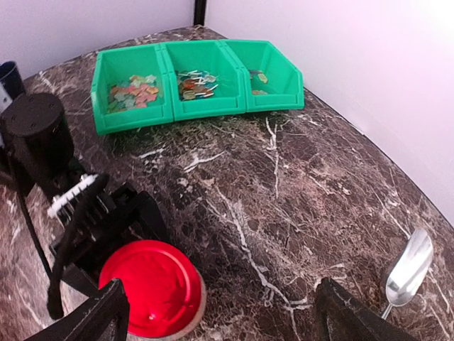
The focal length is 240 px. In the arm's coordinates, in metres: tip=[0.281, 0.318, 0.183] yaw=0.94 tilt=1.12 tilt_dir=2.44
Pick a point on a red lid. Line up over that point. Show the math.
Red lid: at (161, 280)
Spot straight below the gripper: (199, 318)
Gap right in the image ≈ -0.030 m
Gap up in the image ≈ 0.013 m
Image right, in the arm's axes = (cos(yaw), sin(yaw)) = (cos(0.94), sin(0.94)) = (0.590, 0.808)
Image up, in the arm's axes = (-sin(yaw), cos(yaw)) = (-0.808, 0.590)
Move = gap right × image right + gap up × image up = -0.030 × (0.590, 0.808) + 0.013 × (-0.808, 0.590) = (-0.028, -0.017) m
New position = tip + move = (0.281, 0.318) + (-0.028, -0.017) = (0.253, 0.301) m
Distance to move = √((-0.028)² + (-0.017)²) = 0.033 m
Lined up to begin with (within 0.02 m)? 0.033 ≥ 0.02, so no
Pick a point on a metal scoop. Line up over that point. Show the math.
Metal scoop: at (407, 275)
Spot straight below the gripper: (199, 318)
Gap right in the image ≈ 0.263 m
Gap up in the image ≈ 0.019 m
Image right, in the arm's axes = (cos(yaw), sin(yaw)) = (cos(0.94), sin(0.94)) = (0.590, 0.808)
Image up, in the arm's axes = (-sin(yaw), cos(yaw)) = (-0.808, 0.590)
Move = gap right × image right + gap up × image up = 0.263 × (0.590, 0.808) + 0.019 × (-0.808, 0.590) = (0.140, 0.224) m
New position = tip + move = (0.281, 0.318) + (0.140, 0.224) = (0.421, 0.542) m
Distance to move = √(0.140² + 0.224²) = 0.264 m
Lined up to begin with (within 0.02 m)? 0.264 ≥ 0.02, so no
